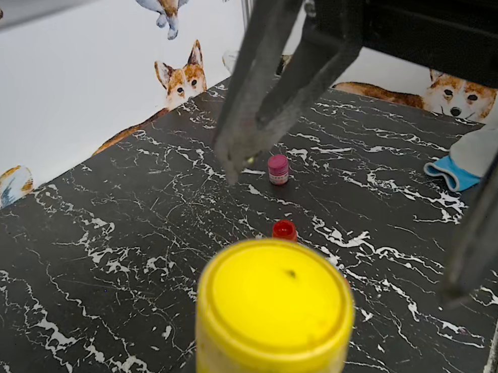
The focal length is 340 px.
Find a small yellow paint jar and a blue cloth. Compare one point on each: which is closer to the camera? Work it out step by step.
Small yellow paint jar: pixel (275, 306), depth ≈ 6.4 cm
Blue cloth: pixel (460, 180), depth ≈ 51.5 cm
Depths: 6.4 < 51.5
Closer to the camera: small yellow paint jar
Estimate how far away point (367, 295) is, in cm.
39.9
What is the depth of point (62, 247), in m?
0.492
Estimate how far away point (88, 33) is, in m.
0.644
